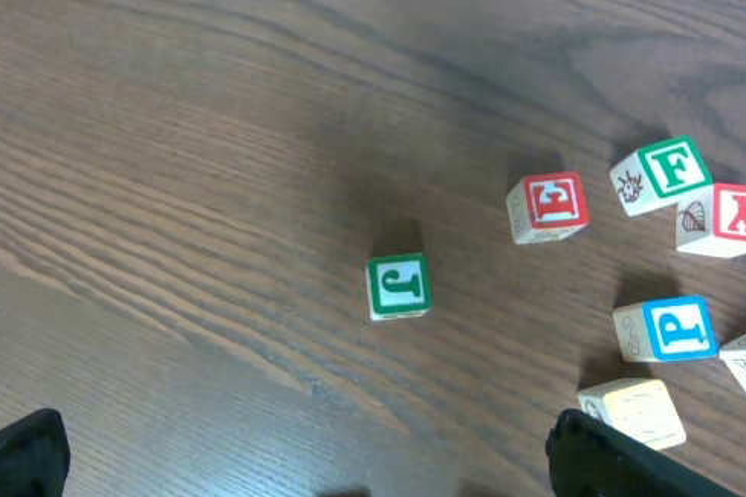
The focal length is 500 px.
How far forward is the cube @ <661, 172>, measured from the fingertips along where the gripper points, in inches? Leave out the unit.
7.3
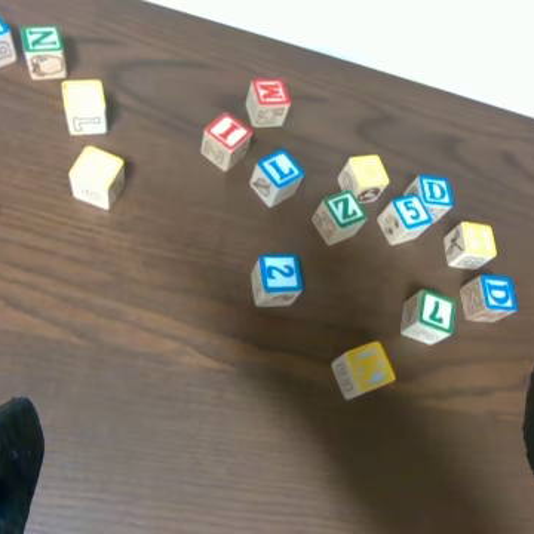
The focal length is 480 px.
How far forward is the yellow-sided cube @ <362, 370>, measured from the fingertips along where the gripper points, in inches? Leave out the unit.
8.2
